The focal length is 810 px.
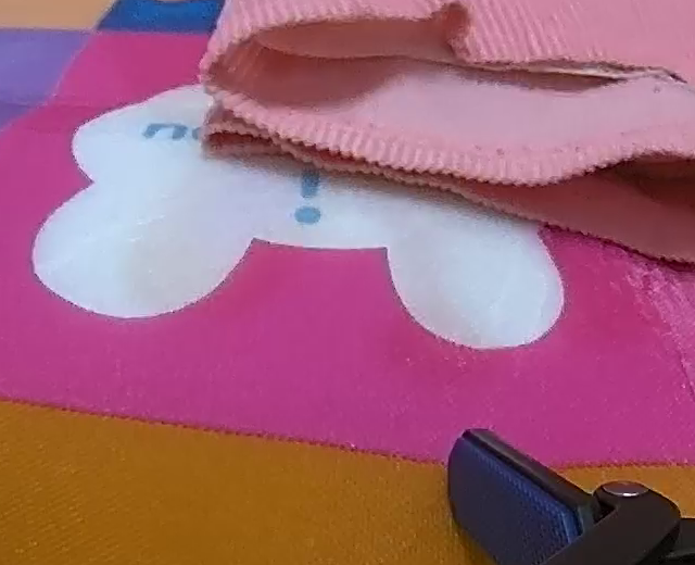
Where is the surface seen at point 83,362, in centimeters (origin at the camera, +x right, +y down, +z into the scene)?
(-5.5, 1.7, 16.4)

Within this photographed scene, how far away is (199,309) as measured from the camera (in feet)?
0.589

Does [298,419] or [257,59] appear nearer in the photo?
[298,419]

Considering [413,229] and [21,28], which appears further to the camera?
[21,28]

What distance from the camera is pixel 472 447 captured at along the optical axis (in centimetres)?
13.6

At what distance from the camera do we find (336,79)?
220mm

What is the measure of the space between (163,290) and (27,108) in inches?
3.92

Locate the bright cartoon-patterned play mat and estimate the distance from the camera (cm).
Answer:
[76,376], 16.1 cm

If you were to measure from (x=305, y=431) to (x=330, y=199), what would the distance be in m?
0.073

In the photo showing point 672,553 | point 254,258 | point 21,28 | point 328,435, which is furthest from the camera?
point 21,28

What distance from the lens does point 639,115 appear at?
8.34 inches

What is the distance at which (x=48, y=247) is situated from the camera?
7.38 inches

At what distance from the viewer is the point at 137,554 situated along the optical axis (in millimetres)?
134

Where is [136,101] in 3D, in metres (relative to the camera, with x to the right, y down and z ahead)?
(-0.065, -0.057, 0.246)

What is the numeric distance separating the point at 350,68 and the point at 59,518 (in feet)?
0.466

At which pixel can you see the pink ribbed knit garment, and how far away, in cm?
[510, 50], 22.5 cm

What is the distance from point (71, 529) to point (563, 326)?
119 millimetres

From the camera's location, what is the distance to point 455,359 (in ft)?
0.584

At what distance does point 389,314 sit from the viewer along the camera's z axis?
0.185 meters
